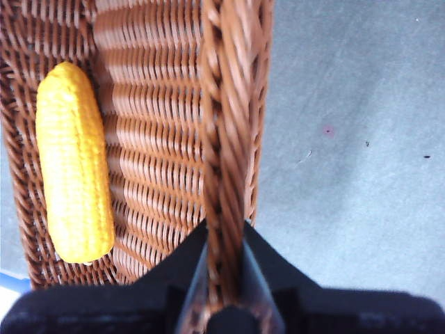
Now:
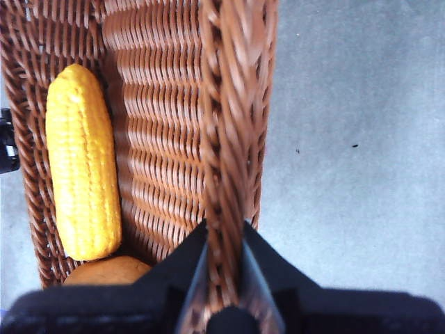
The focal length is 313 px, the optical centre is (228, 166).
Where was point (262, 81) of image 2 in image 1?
moved
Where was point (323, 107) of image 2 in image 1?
[413, 107]
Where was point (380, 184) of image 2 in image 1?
[435, 200]
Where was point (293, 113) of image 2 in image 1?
[379, 102]
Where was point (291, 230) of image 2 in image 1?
[329, 222]
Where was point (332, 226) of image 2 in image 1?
[373, 228]
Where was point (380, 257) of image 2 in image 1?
[406, 266]
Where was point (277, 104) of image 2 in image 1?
[365, 87]
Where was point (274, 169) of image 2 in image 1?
[336, 155]
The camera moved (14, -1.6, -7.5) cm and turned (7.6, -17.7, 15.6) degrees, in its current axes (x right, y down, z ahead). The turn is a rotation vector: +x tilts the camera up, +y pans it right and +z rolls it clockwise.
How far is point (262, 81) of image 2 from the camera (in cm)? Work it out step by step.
Same point in image 1: it moved, so can't triangulate
Depth by eye ≈ 11.2 cm
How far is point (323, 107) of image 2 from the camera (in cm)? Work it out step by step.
Same point in image 1: (413, 107)
Lens distortion: small
Corrected for the turn = (413, 107) rotated by (-7.6, 17.7, -15.6) degrees = (542, 65)
Disparity in x = 542 − 323 = 219 px
Pixels from centre = 542 − 228 = 314 px
Depth = (focal length × move right − pixels from centre × move ahead) / disparity = (313 × 14 − 314 × (-7.5)) / 219 = (4382 − (-2355)) / 219 = 6737 / 219 = 30.8 cm
